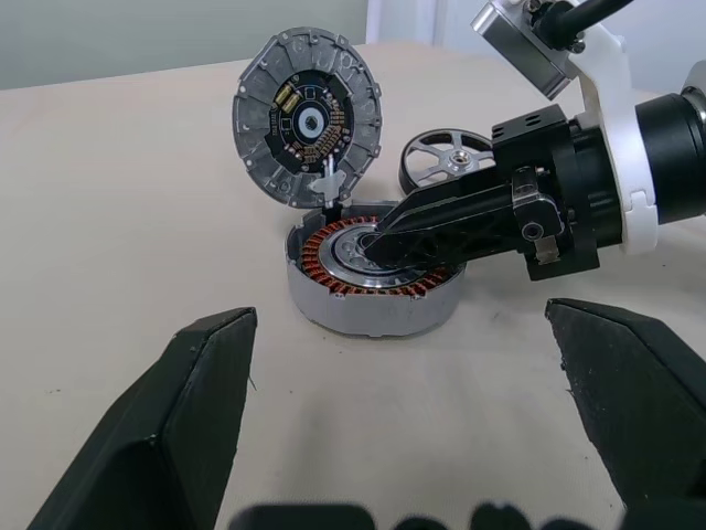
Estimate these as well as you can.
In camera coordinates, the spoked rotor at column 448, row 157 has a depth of 27.3 cm.
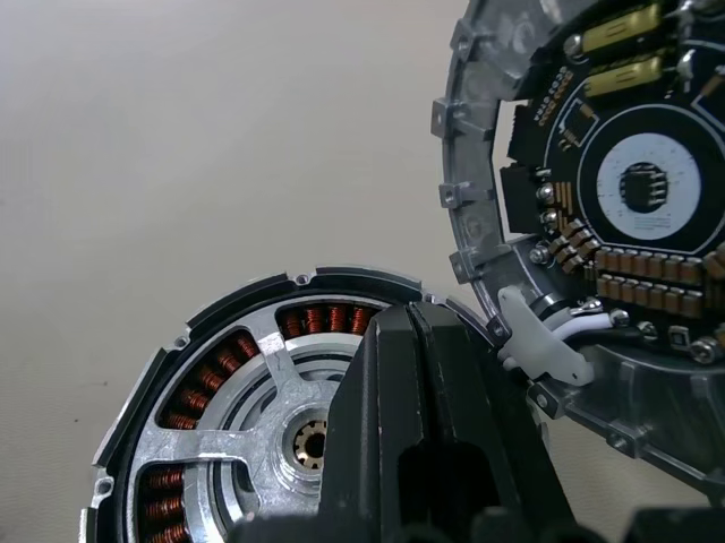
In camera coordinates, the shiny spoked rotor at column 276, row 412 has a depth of 9.5 cm.
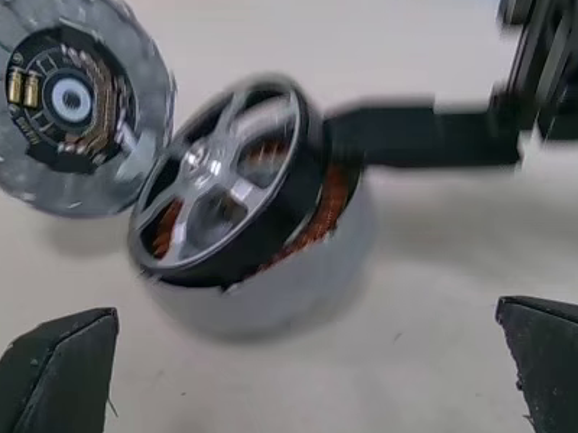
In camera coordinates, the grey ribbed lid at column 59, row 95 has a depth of 19.8 cm.
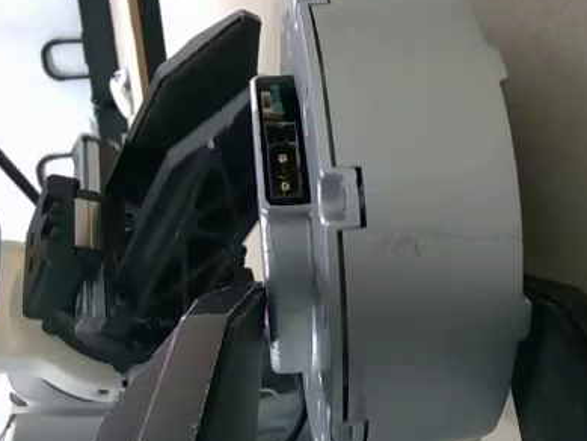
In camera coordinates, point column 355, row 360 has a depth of 8.3 cm.
